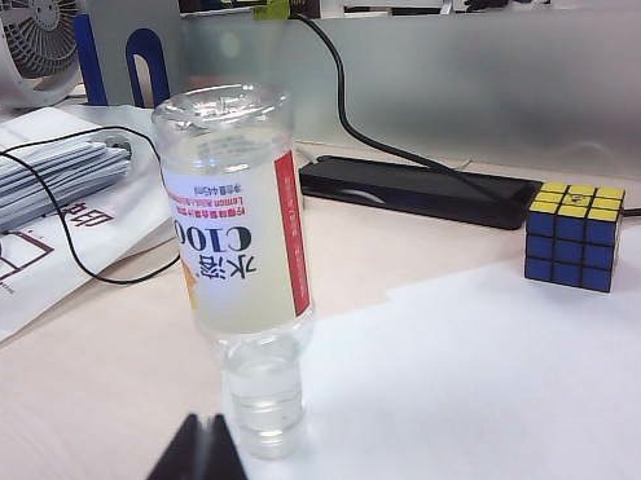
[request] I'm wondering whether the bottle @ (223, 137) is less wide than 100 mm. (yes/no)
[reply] Yes
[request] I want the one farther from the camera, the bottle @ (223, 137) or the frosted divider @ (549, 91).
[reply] The frosted divider
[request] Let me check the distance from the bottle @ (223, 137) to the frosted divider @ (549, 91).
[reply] About 484 mm
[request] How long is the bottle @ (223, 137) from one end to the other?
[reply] About 203 mm
